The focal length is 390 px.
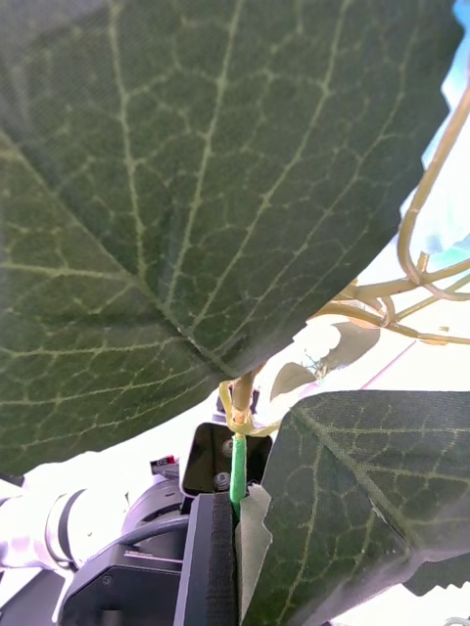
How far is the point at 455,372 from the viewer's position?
1.545 feet

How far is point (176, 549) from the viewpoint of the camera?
0.176 m

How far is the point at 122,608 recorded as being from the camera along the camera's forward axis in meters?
0.156

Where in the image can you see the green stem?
[236, 469]

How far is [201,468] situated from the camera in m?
0.196

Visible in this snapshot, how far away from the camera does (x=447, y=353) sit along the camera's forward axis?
0.500 meters

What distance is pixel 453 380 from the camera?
464 millimetres

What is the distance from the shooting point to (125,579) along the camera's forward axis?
0.518ft

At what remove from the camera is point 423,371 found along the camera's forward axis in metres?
0.511
